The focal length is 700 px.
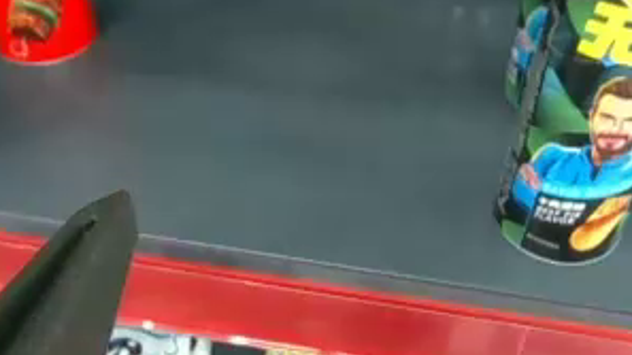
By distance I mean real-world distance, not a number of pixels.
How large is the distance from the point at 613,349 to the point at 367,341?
117mm

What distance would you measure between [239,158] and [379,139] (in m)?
0.083

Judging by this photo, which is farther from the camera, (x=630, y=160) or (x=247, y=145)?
(x=247, y=145)

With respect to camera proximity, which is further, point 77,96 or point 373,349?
point 77,96

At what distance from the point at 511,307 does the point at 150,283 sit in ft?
0.581

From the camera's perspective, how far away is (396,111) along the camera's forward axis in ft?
1.439

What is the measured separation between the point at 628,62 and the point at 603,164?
4.9 cm

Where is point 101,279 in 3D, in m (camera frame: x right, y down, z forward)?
(-0.033, 0.016, 0.110)

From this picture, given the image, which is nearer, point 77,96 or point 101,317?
point 101,317

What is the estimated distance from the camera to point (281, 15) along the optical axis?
52.5 cm

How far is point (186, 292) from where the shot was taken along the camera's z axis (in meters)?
0.350

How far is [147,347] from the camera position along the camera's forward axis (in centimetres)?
73.2

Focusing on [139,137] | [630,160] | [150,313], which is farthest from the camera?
[139,137]

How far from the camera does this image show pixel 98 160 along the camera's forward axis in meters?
0.403

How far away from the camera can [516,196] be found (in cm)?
33.6

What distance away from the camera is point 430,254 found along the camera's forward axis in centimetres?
34.8

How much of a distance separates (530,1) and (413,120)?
0.307ft

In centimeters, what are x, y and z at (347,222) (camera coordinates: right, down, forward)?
(1.7, 2.3, 36.6)

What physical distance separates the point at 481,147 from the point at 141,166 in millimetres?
194

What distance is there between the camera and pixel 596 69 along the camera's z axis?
27.2 centimetres

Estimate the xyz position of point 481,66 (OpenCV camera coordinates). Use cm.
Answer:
(11.1, -7.4, 47.7)

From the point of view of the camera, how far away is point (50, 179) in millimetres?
391

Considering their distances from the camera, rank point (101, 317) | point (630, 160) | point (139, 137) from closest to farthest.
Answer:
point (101, 317)
point (630, 160)
point (139, 137)
